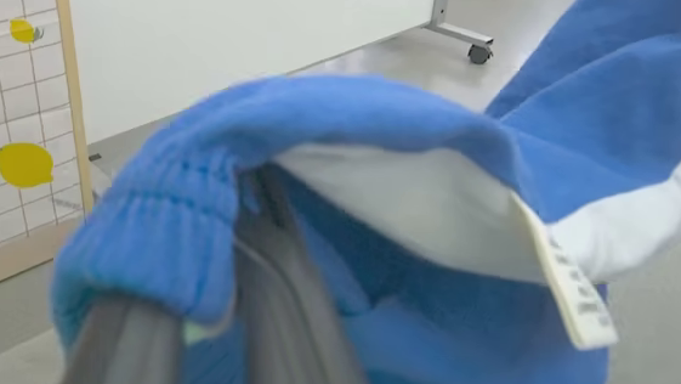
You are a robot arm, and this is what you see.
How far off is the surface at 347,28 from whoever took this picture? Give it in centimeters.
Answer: The surface at 347,28 sits about 152.1cm away.
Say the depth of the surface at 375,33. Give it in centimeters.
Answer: Somewhere near 162.2cm.
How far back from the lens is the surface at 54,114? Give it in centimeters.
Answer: The camera is 80.8cm from the surface at 54,114.
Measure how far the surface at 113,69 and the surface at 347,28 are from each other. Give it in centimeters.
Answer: Around 67.3cm, point to point.
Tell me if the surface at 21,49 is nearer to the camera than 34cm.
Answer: Nope
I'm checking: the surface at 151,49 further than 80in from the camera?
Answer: Nope
